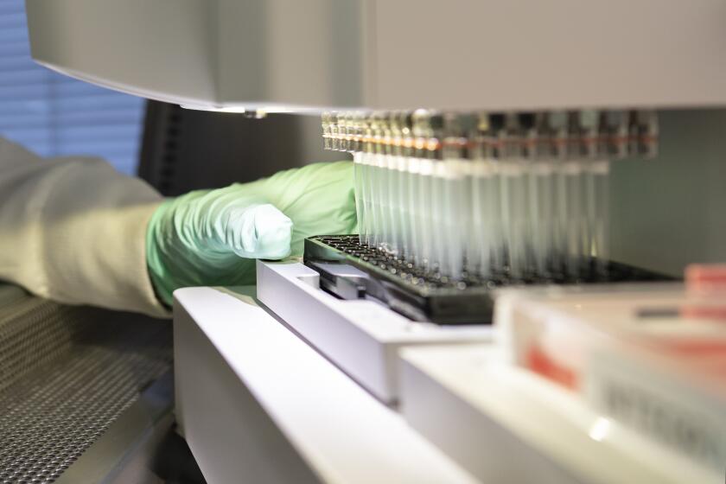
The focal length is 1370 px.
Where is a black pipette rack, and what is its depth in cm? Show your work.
Position in the image: (431, 284)
Edge pixels: (304, 261), (672, 279)
Apparent size = sqrt((672 - 304)**2 + (279 - 261)**2) = 368 px
Real size ~ 12.9 cm
Distance = focal length * real size / apparent size = 1370 * 12.9 / 368 = 48.0 cm
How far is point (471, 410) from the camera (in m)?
0.394
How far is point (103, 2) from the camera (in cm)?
50.4
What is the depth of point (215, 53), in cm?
49.8
